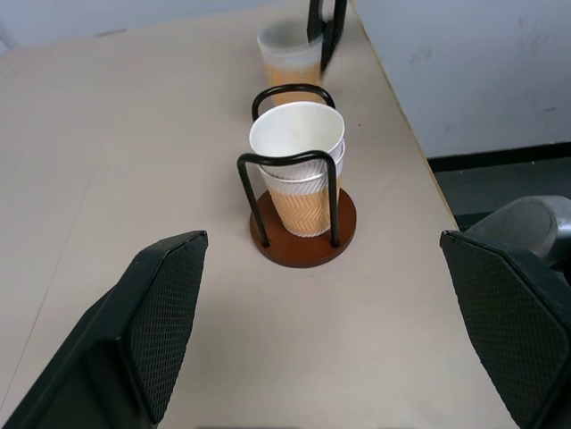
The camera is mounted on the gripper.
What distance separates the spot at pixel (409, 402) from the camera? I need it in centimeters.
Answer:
Approx. 23.7 centimeters.
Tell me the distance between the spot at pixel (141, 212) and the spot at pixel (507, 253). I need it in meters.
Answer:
Approx. 0.362 meters.
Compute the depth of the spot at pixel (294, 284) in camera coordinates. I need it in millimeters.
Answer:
Approx. 300 millimeters.
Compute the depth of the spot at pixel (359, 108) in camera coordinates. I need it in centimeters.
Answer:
Approx. 43.0 centimeters.
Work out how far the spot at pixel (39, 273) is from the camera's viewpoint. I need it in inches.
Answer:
Approx. 13.7 inches.
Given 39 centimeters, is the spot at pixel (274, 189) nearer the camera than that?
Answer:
Yes.
